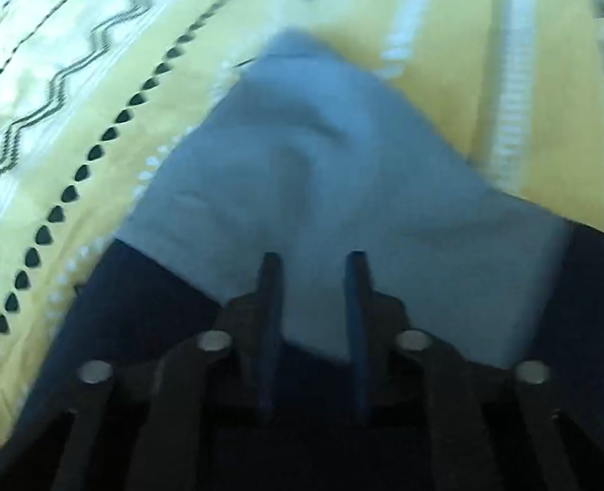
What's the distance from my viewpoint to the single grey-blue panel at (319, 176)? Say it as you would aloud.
Nineteen centimetres.
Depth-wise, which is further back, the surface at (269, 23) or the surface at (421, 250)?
The surface at (269, 23).
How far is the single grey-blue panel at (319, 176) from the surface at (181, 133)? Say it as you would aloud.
Thirteen centimetres.
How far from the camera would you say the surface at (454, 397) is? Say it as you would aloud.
Seven centimetres.
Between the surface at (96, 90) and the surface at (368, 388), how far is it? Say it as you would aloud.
Thirty-five centimetres.
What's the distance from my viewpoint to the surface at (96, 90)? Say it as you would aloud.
Thirty-one centimetres.
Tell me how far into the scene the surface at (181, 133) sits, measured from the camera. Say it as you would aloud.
Twenty-six centimetres.
